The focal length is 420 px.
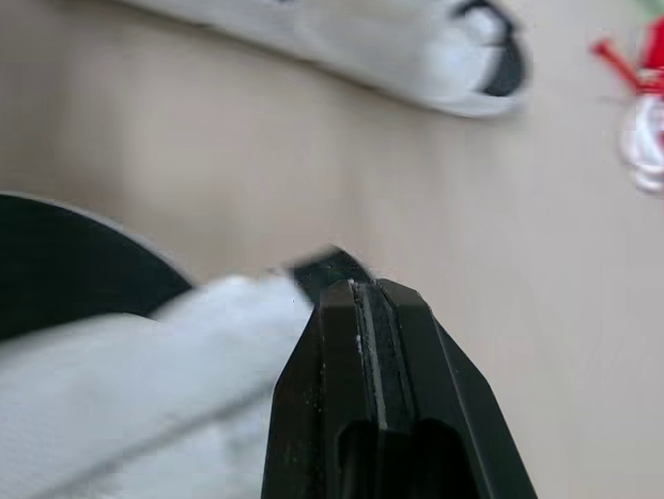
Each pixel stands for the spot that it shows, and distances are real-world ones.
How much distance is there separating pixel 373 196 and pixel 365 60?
0.07 m

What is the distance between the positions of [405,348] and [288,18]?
0.537 ft

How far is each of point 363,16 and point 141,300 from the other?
0.14 metres

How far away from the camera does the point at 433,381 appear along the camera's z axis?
0.202 feet

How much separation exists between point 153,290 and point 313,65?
0.14 m

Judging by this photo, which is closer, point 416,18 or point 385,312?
point 385,312

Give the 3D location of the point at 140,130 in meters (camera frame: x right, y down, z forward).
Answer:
(-0.072, -0.045, 0.154)

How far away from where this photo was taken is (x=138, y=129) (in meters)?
0.15

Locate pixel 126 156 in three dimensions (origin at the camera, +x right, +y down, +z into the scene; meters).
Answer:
(-0.075, -0.034, 0.149)

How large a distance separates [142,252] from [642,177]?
1.140ft

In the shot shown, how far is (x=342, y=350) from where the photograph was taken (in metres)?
0.07

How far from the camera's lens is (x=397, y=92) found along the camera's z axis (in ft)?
0.71

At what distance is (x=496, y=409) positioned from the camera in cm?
6.2

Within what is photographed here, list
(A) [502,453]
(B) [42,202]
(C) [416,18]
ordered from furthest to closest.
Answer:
1. (C) [416,18]
2. (B) [42,202]
3. (A) [502,453]

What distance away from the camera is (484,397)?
2.46 inches

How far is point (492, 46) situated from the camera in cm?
20.7

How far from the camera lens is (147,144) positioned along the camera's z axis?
15.3cm

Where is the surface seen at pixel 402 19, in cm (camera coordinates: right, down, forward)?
(3.0, -9.9, 17.7)

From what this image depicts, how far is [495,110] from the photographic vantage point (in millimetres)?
245

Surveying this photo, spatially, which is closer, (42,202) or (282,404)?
(282,404)

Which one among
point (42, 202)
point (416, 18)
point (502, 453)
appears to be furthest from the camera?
point (416, 18)
